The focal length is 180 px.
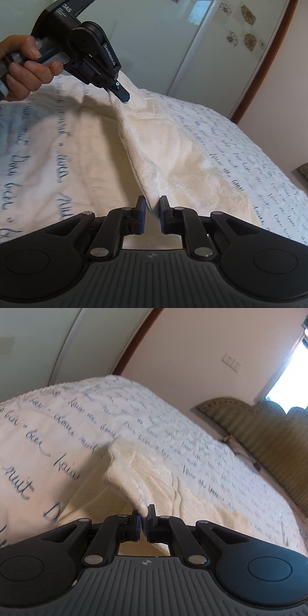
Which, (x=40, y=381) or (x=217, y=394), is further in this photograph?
(x=217, y=394)

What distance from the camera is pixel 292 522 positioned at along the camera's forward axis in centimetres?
73.0

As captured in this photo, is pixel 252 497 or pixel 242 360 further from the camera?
pixel 242 360

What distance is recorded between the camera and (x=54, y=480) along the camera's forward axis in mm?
181

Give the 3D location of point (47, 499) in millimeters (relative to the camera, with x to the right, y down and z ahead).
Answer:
(-113, 39, 161)

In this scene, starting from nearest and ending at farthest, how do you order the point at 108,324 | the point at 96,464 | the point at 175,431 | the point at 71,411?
the point at 96,464 < the point at 71,411 < the point at 175,431 < the point at 108,324

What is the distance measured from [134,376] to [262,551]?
162.0 cm

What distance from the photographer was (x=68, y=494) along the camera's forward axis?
0.182 meters

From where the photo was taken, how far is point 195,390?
1407mm

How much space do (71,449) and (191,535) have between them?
211 mm

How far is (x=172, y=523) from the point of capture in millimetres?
96

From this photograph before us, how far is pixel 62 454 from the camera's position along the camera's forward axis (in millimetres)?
214

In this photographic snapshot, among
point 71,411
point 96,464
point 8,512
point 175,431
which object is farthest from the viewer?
point 175,431

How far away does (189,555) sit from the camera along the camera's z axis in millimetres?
63

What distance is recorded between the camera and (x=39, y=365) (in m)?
0.542

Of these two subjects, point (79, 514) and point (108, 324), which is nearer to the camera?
point (79, 514)

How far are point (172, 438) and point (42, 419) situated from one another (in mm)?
341

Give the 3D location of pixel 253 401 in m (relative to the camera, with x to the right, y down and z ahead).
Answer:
(0.890, -0.541, 1.336)

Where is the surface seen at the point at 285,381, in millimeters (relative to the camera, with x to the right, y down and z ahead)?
(1255, -773, 1202)

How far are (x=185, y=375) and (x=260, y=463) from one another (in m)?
1.105

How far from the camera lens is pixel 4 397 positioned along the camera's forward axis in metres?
0.456

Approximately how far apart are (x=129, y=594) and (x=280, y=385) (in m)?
1.860

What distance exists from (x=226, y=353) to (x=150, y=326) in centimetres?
67.8
